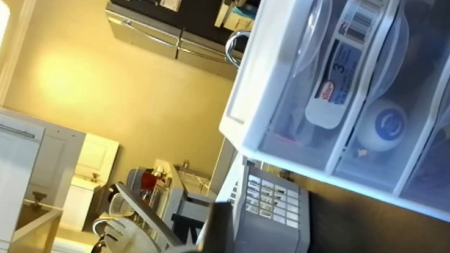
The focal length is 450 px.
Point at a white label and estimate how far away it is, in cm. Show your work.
Location: (361, 14)
Endpoints: (330, 44), (364, 57)
Apparent size = √((364 − 330)² + (57 − 44)²) = 36 px
Physical size ≈ 2.5 cm
Distance = focal length × physical size ÷ apparent size = 450 × 2.5 ÷ 36 = 31.2 cm
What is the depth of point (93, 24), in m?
3.689
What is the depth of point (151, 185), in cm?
223.0
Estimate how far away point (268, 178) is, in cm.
68.4
